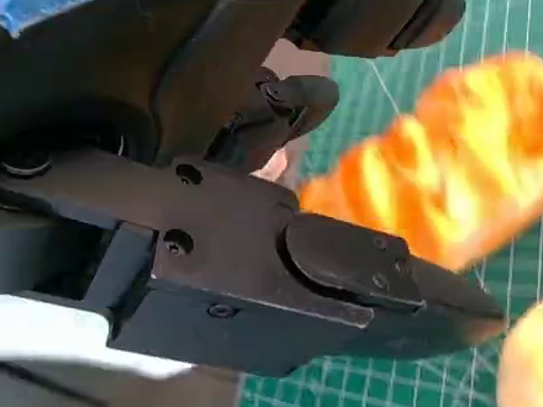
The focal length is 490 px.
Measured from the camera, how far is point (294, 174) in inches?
10.25

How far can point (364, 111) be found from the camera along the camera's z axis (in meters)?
0.252

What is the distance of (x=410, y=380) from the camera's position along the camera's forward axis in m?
0.184

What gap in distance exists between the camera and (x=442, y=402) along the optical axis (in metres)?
0.175

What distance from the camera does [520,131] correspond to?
161 mm

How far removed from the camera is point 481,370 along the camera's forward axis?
0.564ft

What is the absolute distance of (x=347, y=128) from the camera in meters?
0.253

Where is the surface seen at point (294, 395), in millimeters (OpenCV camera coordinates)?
(10, 81, 206)

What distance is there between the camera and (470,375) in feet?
0.568

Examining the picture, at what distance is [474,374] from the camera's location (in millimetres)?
173
